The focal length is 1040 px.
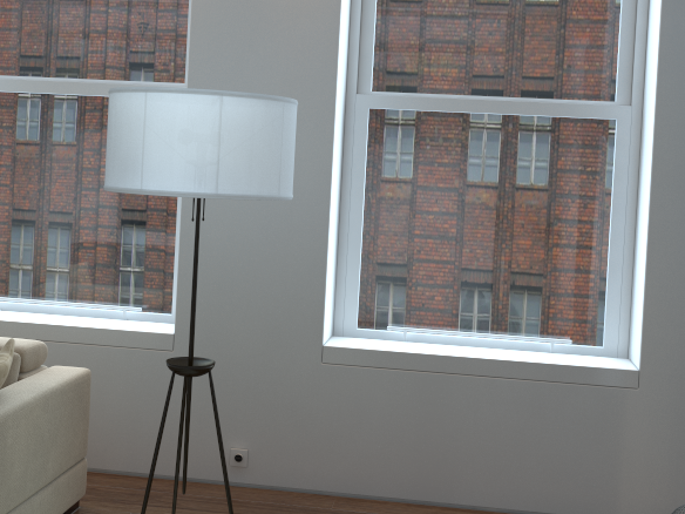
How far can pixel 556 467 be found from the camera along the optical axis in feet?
15.3

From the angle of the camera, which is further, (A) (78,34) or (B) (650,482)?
(A) (78,34)

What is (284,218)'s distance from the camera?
15.5 feet

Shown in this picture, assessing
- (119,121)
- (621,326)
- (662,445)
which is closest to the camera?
(119,121)

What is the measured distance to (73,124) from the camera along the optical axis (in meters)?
5.18

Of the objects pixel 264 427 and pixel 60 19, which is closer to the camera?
pixel 264 427

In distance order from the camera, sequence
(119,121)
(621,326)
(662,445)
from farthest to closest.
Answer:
(621,326)
(662,445)
(119,121)

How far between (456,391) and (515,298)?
1.88ft

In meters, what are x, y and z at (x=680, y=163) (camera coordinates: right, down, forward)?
(1.46, -0.40, 4.50)

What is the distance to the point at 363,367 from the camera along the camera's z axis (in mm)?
4743

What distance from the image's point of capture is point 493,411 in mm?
4685

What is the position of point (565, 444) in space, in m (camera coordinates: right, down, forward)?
(0.98, 0.82, 4.66)

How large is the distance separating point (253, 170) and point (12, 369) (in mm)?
1327

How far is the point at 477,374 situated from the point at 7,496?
2.06 m

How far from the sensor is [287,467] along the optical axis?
482 centimetres

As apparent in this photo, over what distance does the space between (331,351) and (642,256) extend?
1.45 meters

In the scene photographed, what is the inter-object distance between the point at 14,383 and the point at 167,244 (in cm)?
130

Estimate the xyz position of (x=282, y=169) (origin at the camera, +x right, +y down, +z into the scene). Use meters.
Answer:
(-0.22, -0.31, 3.70)

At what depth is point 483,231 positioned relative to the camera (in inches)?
195

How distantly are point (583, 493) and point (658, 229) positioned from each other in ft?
3.94

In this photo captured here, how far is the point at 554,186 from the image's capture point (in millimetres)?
4901

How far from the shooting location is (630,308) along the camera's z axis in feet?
16.1

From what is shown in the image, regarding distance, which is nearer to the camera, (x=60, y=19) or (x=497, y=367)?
(x=497, y=367)
